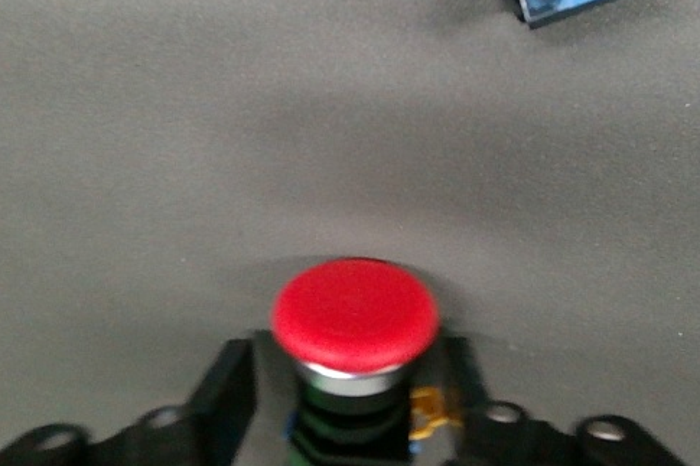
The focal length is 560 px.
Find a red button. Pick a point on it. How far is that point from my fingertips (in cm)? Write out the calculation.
Where the fingertips would meet: pixel (348, 390), depth ≈ 16.4 cm
Red button: pixel (352, 316), depth ≈ 12.9 cm
Forward = object depth − fingertip depth = 12.9 − 16.4 = -3.5 cm
Right of the fingertips ≈ 0.3 cm
Down from the fingertips ≈ -3.1 cm
Total distance = √(forward² + right² + down²) = √((-3.5)² + 0.3² + (-3.1)²) = 4.7 cm
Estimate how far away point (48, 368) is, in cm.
17.0
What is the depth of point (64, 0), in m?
0.131
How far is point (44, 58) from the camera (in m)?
0.136
